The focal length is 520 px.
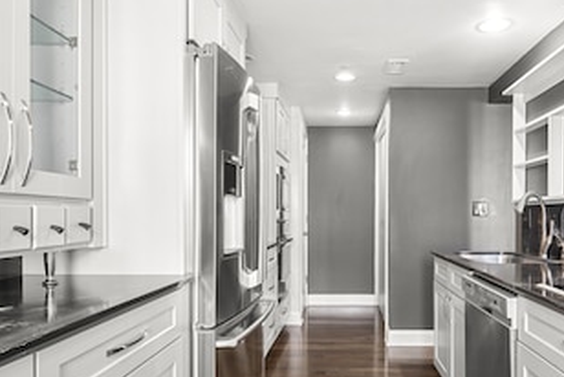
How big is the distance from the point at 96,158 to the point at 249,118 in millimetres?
749

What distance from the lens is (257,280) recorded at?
256 cm

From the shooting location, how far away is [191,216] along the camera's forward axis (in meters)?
2.07

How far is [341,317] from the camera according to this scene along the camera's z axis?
6.28 m

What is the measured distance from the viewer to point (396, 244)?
194 inches

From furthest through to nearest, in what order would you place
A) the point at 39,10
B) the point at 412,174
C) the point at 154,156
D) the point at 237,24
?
the point at 412,174
the point at 237,24
the point at 154,156
the point at 39,10

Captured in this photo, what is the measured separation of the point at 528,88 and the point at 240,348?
2994mm

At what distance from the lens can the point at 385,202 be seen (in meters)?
5.35

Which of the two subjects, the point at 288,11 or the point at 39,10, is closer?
the point at 39,10

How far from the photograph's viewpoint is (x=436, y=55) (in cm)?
401

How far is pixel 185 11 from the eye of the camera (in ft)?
7.03

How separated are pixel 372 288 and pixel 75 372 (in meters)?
6.27

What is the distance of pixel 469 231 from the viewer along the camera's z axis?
4845 millimetres

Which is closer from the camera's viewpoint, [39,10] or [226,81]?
[39,10]

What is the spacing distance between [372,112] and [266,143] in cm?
284

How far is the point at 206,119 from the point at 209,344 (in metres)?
0.89

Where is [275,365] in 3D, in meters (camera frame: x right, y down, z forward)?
(-0.04, 1.46, 4.19)

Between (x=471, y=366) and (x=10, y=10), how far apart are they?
7.85 ft

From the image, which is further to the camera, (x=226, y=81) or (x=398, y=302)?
(x=398, y=302)

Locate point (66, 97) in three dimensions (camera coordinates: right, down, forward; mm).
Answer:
(-737, -304, 1906)

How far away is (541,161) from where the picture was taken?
373 cm

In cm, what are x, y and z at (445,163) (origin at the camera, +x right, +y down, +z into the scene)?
(159, -22, 494)

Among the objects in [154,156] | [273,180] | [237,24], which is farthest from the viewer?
[273,180]
